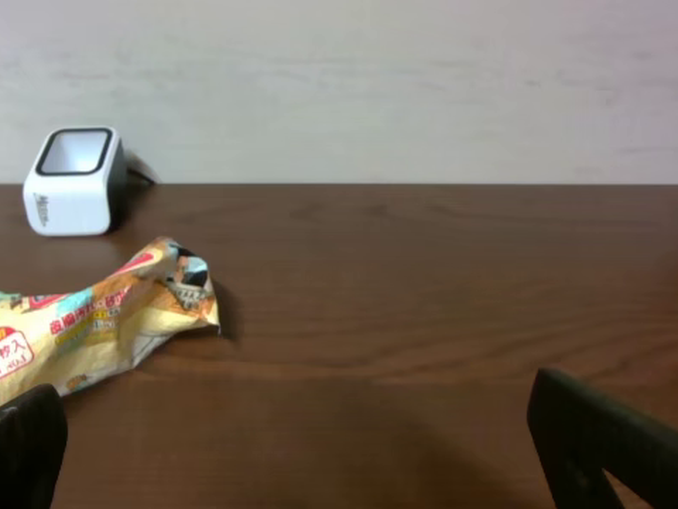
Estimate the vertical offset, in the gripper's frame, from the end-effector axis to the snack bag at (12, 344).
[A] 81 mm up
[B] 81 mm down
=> B
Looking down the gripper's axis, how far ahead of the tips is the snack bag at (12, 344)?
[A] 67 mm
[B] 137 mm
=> B
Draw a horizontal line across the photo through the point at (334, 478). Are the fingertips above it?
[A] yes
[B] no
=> A
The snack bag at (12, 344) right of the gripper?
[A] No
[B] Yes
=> A
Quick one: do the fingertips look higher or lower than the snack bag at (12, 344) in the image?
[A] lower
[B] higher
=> A
